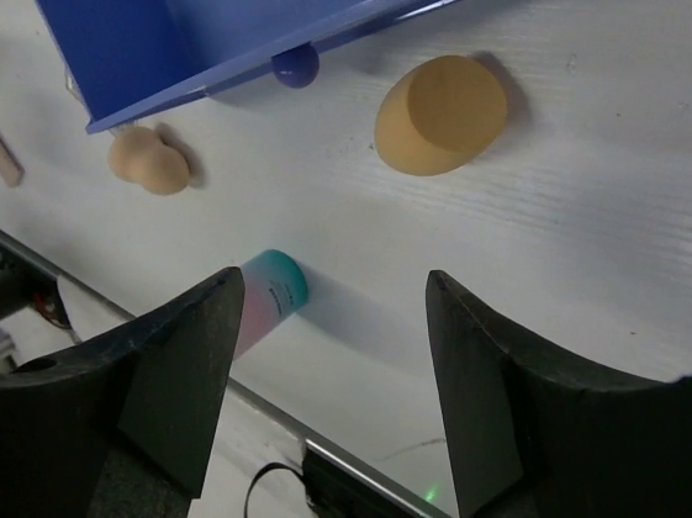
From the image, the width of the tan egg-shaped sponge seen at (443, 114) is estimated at 0.050 m.
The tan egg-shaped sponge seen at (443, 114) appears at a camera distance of 0.169 m.
